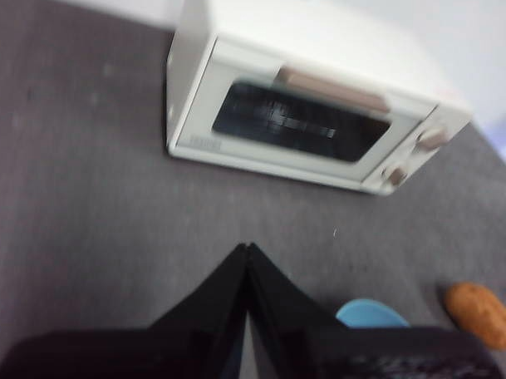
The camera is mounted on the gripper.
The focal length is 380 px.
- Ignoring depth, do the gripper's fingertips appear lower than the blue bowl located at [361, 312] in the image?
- no
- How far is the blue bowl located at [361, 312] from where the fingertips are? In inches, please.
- 13.1 inches
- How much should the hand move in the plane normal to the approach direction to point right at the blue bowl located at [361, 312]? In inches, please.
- right by 4.9 inches and down by 8.2 inches
